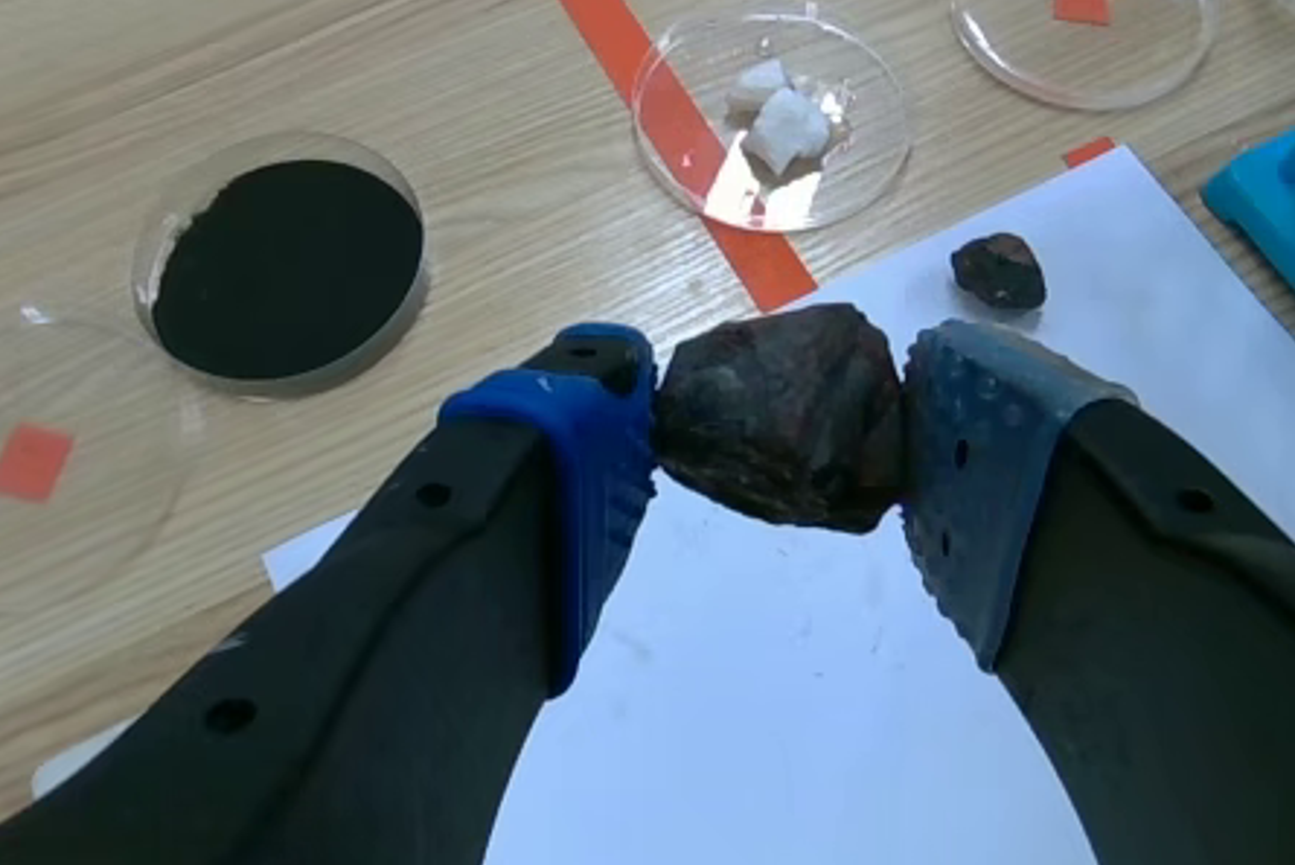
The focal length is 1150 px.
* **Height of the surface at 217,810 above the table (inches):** 8.9
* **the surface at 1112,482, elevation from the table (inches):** 8.0
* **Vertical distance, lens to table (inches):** 11.8
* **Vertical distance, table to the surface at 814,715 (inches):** 0.0
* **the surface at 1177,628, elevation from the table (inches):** 8.1
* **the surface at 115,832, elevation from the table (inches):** 8.9
